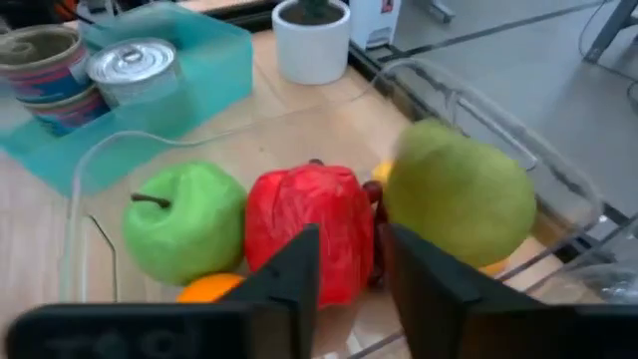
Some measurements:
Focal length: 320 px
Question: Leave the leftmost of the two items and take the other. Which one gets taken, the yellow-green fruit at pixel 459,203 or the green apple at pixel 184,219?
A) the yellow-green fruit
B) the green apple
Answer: A

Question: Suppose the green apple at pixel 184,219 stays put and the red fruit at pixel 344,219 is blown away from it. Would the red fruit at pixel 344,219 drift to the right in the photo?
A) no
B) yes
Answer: B

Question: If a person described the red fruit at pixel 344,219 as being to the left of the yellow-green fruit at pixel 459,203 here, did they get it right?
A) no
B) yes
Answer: B

